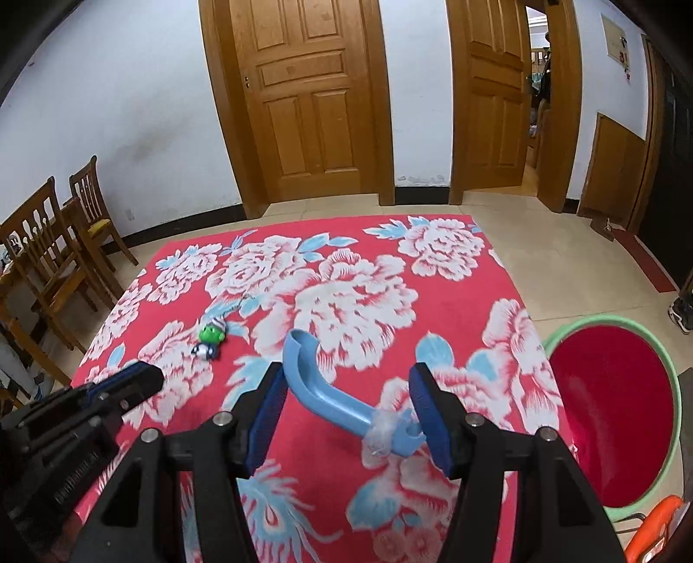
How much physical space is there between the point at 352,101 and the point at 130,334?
1.616 metres

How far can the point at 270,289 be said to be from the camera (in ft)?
0.912

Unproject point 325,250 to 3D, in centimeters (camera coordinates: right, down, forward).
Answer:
(-2.6, -6.2, 32.0)

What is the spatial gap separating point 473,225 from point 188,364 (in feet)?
1.269

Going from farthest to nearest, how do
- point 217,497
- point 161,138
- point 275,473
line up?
point 161,138 > point 275,473 > point 217,497

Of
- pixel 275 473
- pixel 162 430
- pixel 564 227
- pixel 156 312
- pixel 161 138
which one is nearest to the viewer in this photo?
pixel 275 473

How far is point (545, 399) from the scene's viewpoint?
0.154 m

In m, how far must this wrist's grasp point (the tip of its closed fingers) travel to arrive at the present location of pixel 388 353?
0.085

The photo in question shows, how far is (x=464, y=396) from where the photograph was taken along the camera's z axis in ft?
0.564

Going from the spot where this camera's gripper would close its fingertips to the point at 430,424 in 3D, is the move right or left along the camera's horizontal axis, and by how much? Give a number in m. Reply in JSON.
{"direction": "right", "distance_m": 0.029}

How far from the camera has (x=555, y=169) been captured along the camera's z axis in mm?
1297

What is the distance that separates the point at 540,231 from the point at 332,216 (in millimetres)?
1297

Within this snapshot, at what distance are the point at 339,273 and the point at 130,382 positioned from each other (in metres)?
0.224

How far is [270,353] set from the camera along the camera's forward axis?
218mm

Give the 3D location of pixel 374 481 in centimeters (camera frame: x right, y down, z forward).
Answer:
(1.7, 11.3, 13.8)

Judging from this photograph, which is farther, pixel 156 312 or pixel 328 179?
pixel 328 179

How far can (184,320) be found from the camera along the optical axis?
0.853ft

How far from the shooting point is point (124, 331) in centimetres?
25.8

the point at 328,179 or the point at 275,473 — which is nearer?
the point at 275,473

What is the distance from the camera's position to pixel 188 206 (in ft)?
5.147

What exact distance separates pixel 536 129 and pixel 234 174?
9.353 ft

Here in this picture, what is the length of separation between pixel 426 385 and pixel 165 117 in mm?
1928

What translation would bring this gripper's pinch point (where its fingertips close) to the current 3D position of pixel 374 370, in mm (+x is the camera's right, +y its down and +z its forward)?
(20, 17, 68)

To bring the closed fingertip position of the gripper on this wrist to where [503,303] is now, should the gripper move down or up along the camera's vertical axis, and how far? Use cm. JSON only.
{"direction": "up", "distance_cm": 3.4}

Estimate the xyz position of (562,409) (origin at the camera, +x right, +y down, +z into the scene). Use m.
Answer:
(0.169, 0.085, 0.144)

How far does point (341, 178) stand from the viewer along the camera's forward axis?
162.7 centimetres

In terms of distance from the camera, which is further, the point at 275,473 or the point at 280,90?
the point at 280,90
